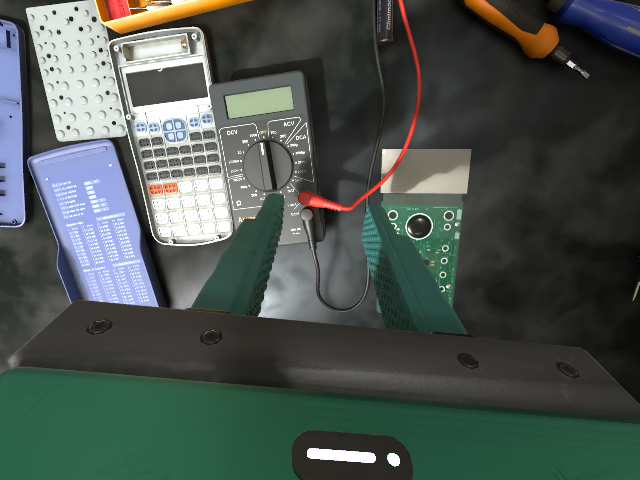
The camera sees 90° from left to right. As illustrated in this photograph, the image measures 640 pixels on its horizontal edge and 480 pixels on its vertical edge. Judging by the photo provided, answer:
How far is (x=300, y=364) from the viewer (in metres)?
0.067

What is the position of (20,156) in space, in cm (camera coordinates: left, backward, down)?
(24.9, -26.6, -7.0)

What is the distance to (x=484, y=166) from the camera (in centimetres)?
24.2

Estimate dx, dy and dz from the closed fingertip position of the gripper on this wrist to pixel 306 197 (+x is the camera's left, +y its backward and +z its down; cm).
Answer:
(1.2, -1.3, -1.4)

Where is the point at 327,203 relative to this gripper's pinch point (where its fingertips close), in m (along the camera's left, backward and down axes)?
(-0.003, -0.016, -0.010)

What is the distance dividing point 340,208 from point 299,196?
30 mm

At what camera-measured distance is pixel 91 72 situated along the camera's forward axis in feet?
0.810

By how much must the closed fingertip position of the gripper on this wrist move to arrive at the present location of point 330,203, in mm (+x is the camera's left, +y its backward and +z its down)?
(-5, -16, -10)

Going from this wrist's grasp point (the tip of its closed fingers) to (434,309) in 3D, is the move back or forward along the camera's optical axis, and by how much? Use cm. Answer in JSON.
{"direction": "back", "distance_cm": 10.0}

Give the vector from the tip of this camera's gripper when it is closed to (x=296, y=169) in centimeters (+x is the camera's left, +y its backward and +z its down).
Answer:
(1.9, -2.1, -3.5)

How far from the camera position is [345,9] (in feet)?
0.739

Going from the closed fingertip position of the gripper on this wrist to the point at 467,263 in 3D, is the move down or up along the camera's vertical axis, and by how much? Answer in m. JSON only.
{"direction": "down", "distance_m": 0.034}

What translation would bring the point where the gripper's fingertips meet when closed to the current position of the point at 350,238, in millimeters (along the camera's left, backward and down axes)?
(-22, -54, 14)

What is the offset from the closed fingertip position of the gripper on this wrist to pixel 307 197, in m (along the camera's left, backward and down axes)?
(0.011, -0.013, -0.014)

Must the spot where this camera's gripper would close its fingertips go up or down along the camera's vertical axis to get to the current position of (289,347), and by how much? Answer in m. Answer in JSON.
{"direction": "down", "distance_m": 0.039}

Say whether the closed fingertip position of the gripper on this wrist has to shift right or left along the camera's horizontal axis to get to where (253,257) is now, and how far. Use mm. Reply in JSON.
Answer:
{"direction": "left", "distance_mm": 29}

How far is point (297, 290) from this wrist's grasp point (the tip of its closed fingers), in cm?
9.3

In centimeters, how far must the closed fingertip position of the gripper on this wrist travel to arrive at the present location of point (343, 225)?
5.5
